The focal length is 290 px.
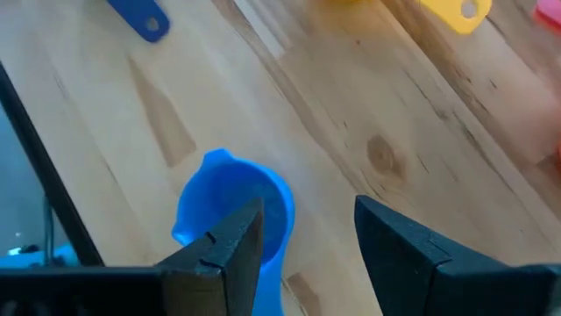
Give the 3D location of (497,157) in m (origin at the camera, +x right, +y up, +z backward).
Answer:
(0.141, 0.001, -0.189)

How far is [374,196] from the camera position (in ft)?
0.67

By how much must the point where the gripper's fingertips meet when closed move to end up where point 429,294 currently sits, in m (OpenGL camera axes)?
(0.021, -0.011, 0.048)

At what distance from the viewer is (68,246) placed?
260 mm

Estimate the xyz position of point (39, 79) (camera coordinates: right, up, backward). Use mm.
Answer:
(-245, 78, -279)

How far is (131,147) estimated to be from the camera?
0.826ft

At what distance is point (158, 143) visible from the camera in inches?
9.68

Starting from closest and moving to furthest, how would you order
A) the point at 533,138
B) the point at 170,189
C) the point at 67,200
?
the point at 533,138, the point at 170,189, the point at 67,200

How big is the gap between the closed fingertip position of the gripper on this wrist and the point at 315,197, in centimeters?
10.7

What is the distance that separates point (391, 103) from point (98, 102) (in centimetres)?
25.7

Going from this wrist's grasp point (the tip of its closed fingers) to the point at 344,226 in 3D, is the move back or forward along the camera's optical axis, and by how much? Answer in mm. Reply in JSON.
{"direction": "forward", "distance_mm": 100}

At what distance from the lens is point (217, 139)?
0.23 meters

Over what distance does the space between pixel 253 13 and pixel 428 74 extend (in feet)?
0.47

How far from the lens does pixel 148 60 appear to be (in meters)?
0.25

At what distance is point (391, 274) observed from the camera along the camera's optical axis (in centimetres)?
7.8

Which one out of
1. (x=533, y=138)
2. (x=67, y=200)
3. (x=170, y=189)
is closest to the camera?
(x=533, y=138)

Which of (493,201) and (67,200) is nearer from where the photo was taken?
(493,201)

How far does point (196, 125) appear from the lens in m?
0.24

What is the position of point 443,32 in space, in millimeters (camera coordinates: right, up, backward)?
(111, 89, -199)

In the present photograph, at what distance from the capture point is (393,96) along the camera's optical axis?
0.20 meters

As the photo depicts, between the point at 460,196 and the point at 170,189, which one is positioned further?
the point at 170,189

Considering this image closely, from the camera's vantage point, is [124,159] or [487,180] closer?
[487,180]

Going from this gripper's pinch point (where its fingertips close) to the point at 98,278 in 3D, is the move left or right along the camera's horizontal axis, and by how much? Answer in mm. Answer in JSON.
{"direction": "left", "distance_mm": 33}

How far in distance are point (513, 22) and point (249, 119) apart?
19.6 cm

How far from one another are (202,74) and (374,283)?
0.692 ft

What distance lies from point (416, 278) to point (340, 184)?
14.5 cm
